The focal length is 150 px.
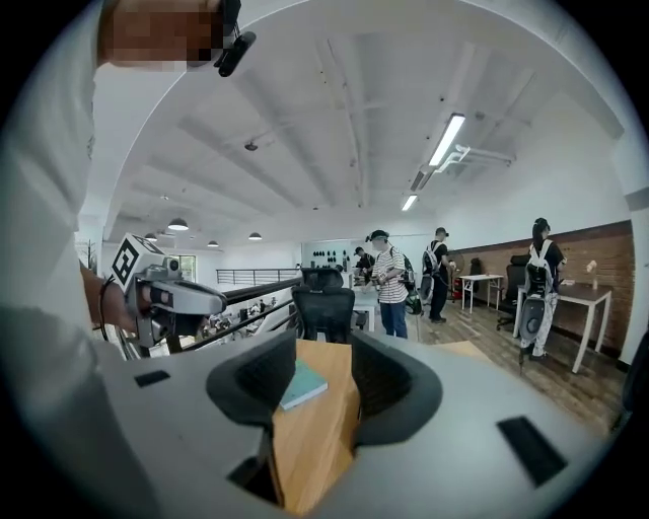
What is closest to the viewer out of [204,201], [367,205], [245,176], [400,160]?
[400,160]

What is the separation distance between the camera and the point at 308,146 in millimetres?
2768

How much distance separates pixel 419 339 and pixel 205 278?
312.62 inches

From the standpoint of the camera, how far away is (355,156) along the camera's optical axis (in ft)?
9.089

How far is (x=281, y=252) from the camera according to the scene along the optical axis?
6.023 meters

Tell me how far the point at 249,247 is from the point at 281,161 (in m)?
4.140

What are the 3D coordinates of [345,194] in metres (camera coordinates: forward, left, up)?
(4.895, -0.699, 2.103)

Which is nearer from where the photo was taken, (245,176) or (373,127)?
(373,127)

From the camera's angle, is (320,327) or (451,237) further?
(451,237)

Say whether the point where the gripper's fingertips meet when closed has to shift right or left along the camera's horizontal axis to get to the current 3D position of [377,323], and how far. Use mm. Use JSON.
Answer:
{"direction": "right", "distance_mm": 1048}

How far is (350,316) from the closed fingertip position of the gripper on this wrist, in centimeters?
108.4

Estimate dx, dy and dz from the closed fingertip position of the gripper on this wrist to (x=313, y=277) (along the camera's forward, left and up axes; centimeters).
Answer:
(94.0, 6.6, -8.9)

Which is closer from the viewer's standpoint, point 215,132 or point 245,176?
point 215,132

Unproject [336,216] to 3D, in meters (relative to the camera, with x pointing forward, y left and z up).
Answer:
(5.823, -0.455, 1.570)

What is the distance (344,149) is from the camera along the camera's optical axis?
2832mm

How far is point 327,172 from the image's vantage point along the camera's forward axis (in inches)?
146.90

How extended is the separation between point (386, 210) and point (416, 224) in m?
1.221

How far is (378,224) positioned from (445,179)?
275.0 centimetres

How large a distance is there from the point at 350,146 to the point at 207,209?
4.997 m

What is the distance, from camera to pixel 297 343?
0.770 m

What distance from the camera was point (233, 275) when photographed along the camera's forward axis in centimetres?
603.7

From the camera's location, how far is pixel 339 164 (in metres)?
3.368

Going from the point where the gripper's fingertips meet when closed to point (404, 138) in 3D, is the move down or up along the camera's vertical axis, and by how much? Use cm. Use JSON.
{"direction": "up", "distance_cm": 228.2}

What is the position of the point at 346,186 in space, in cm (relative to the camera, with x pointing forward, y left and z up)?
(435.3, -65.9, 213.7)

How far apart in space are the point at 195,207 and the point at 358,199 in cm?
555.2

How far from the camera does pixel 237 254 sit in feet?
20.322

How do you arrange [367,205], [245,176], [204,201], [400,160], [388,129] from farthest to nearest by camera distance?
[367,205] > [204,201] > [245,176] > [400,160] > [388,129]
